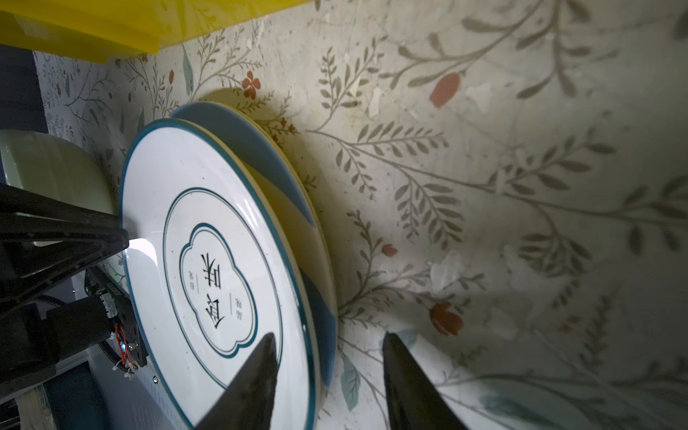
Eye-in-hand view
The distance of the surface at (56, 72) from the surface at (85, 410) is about 63.5 centimetres.
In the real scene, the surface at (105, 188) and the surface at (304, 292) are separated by 31.0 centimetres, point to point.
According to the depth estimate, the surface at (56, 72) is 34.8 centimetres from the camera.
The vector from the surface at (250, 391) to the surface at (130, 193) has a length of 17.4 centimetres.
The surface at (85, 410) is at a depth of 52.3 centimetres.
